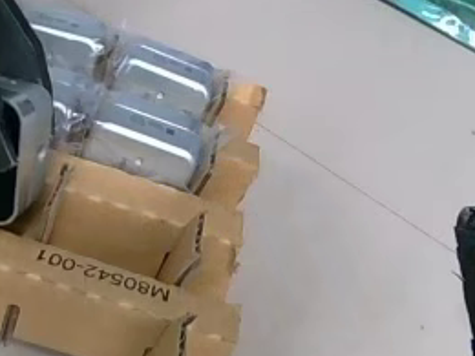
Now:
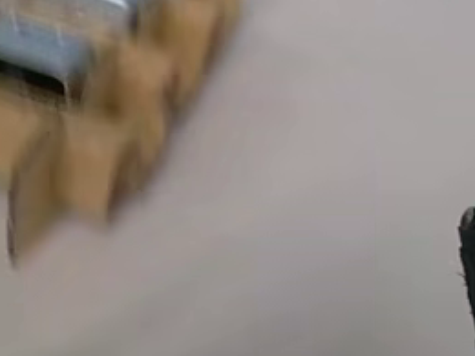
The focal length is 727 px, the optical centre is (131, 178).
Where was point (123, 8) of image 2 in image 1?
[186, 156]
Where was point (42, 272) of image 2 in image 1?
out of view
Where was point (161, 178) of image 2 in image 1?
hidden
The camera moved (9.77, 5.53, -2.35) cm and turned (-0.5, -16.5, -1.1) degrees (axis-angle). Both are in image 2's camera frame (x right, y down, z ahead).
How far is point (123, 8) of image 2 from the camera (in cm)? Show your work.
Same point in image 1: (186, 156)
Lens distortion: small
With the camera's turn undone = (186, 156) rotated by (0.5, 16.5, 1.1) degrees = (408, 151)
Parallax in x = 408 − 123 = 285 px
Pixels from centre = 408 − 131 = 277 px
Depth = (focal length × move right − pixels from centre × move ahead) ÷ parallax = (727 × 9.77 − 277 × (-2.35)) ÷ 285 = (7102.79 − (-650.95)) ÷ 285 = 7753.74 ÷ 285 = 27.2 cm
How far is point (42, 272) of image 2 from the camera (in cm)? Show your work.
Same point in image 1: out of view, so can't triangulate
Depth by eye ≈ 23.7 cm
